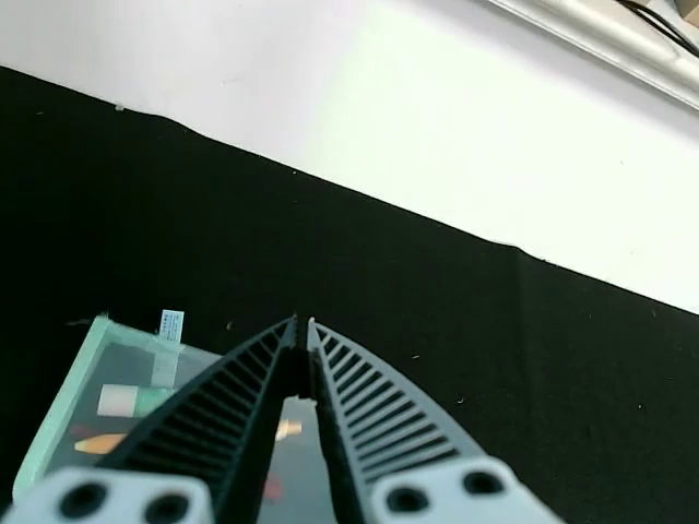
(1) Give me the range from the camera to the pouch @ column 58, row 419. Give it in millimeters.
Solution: about 320mm
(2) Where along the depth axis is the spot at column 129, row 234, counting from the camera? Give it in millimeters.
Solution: about 398mm
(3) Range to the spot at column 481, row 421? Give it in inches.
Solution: about 17.4in
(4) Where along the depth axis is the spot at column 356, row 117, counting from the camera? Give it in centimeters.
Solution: about 48.9cm
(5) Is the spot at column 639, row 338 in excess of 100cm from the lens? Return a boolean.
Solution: false
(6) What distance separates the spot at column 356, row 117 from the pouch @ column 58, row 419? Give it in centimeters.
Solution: about 35.5cm
